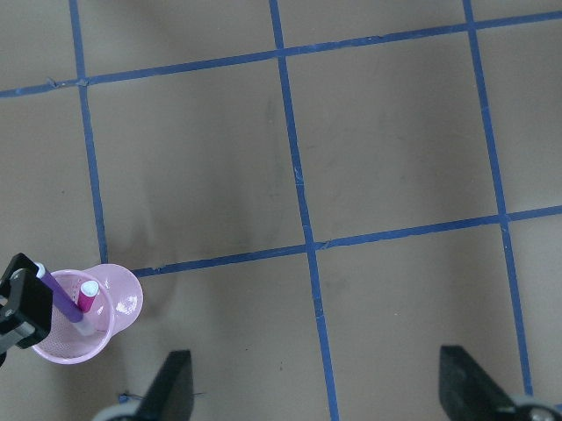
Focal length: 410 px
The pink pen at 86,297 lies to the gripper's left.
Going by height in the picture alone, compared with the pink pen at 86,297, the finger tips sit lower.
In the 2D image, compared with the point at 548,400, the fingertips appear higher.
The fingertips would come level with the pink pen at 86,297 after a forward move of 234 mm.
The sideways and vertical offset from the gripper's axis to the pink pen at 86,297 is 205 mm left and 54 mm down.
